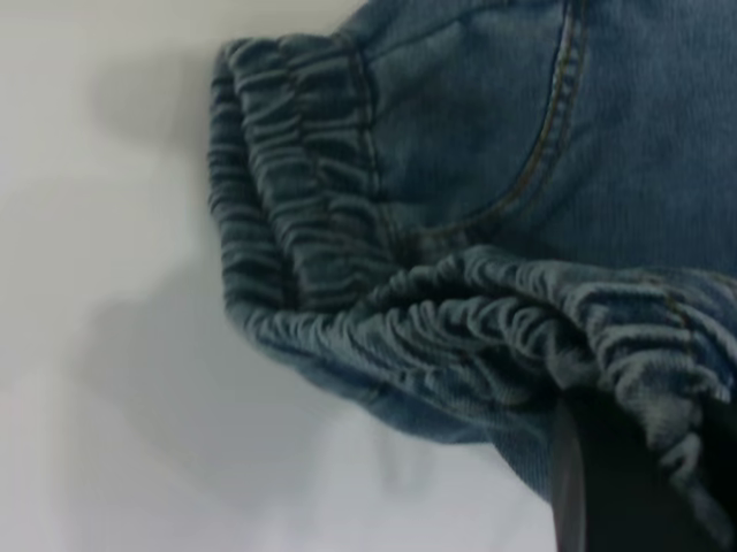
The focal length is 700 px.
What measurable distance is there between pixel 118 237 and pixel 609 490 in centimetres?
19.9

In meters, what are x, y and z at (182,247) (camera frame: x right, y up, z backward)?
(-0.069, 0.013, -0.251)

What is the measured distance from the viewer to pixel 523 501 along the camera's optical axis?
288mm

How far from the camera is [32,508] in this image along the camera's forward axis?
0.249 metres

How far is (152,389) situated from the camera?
25.3cm

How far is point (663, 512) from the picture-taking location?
89mm

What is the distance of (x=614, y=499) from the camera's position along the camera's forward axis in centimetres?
9.1

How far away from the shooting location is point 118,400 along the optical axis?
0.824 feet

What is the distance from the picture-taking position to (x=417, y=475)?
27.8cm

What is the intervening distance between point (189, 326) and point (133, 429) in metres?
0.042

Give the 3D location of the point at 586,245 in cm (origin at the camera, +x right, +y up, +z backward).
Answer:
(8.3, 1.5, -28.0)

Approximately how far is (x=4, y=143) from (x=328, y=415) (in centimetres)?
14.6

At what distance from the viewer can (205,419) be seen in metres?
0.258

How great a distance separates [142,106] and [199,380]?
0.098m

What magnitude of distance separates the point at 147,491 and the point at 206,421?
32 mm

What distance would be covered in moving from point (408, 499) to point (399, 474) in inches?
0.44

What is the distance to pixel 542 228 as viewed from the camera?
0.278 meters

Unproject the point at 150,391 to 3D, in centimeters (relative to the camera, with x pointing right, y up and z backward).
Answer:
(-8.1, -3.8, -25.3)
